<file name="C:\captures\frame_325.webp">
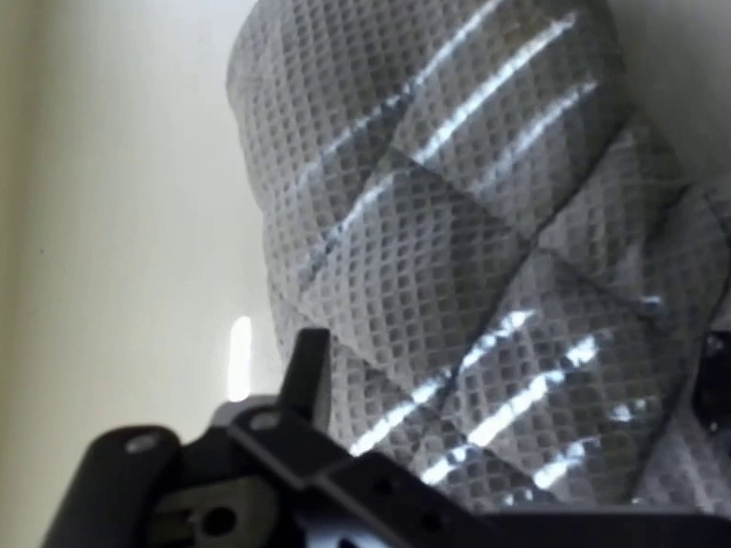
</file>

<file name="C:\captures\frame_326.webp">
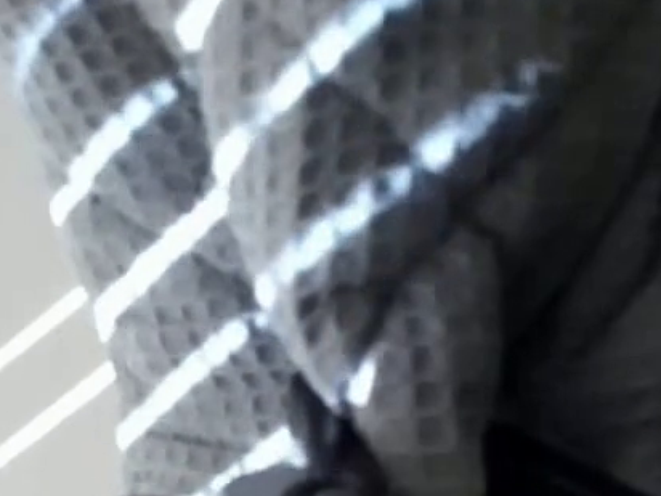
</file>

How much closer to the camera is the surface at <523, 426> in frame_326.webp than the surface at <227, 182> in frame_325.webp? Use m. 0.108 m
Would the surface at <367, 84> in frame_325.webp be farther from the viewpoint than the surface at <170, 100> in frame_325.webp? nope
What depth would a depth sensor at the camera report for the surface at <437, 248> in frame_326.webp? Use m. 0.140 m
